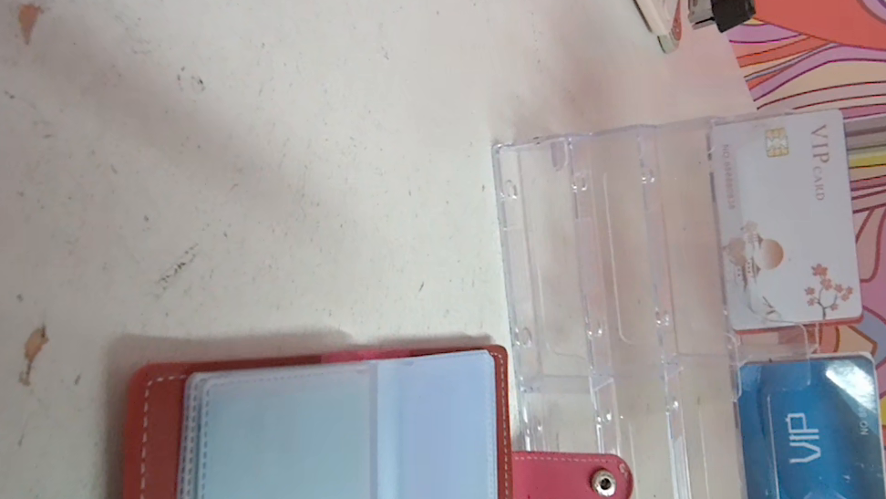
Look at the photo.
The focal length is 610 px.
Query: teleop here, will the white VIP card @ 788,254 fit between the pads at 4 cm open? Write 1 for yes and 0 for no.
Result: 0
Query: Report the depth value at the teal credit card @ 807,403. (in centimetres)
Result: 27.8 cm
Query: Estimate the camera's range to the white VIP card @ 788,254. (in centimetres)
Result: 28.0 cm
